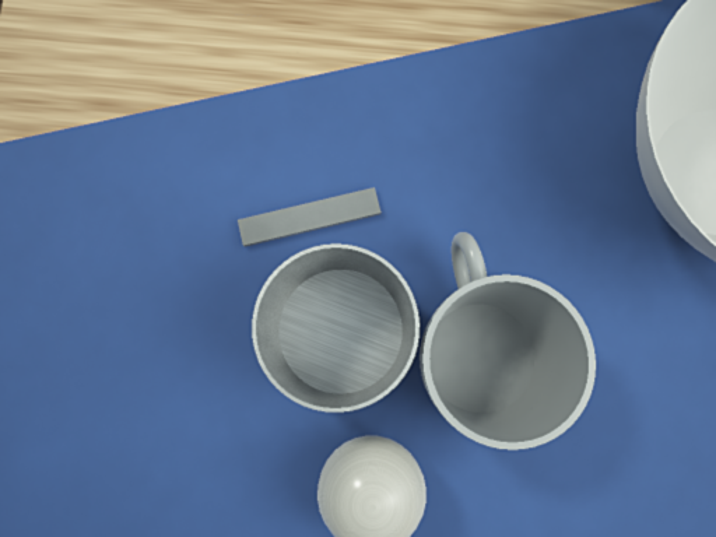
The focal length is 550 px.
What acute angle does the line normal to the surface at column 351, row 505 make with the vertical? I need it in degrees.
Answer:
Approximately 21°
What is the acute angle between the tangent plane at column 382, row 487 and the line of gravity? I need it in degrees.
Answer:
Approximately 69°
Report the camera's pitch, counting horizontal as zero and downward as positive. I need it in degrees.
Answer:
Approximately 82°
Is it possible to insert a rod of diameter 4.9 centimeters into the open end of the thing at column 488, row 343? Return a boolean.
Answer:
True
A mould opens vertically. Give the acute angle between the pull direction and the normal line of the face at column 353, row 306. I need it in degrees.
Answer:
Approximately 0°
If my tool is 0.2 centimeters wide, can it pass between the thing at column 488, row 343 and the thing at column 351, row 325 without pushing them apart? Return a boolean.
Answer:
True
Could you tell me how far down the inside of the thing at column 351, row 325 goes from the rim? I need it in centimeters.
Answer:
Approximately 7.8 centimeters
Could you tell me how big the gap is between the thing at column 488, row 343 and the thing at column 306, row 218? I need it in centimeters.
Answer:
Approximately 5.9 centimeters
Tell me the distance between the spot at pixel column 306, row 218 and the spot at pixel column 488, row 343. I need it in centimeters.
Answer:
Approximately 15.5 centimeters
